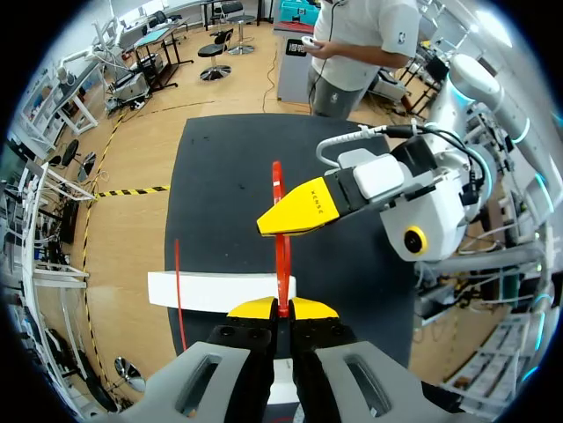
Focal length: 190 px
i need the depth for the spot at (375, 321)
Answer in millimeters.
406
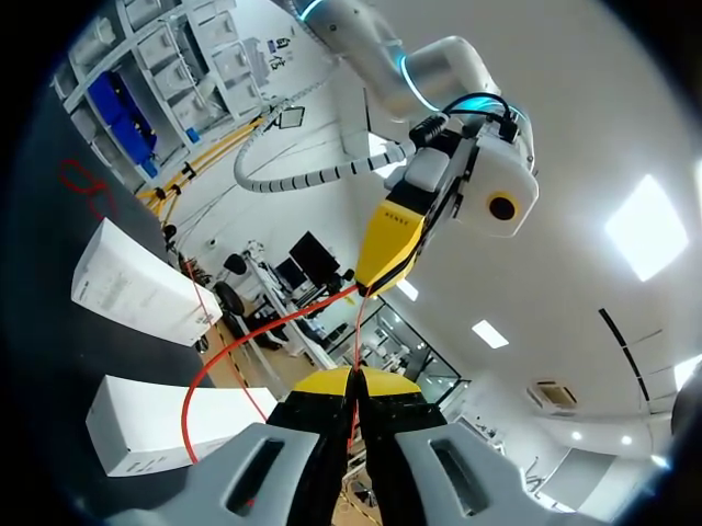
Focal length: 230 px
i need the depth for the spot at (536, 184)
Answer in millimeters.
130
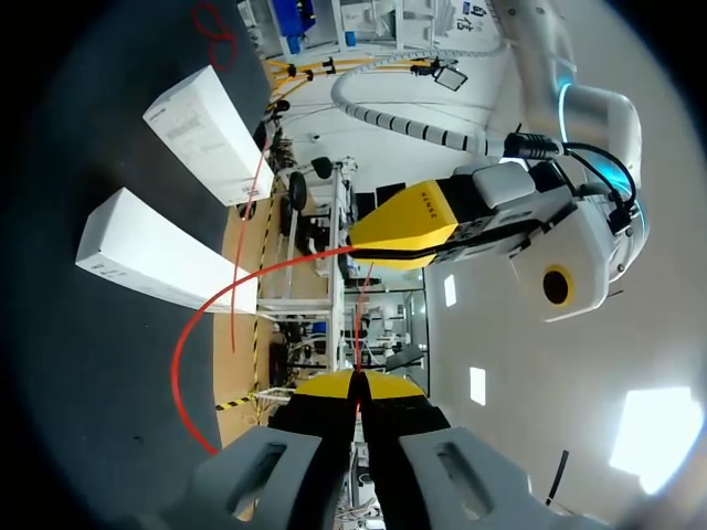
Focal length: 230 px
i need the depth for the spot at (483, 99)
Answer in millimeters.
1901
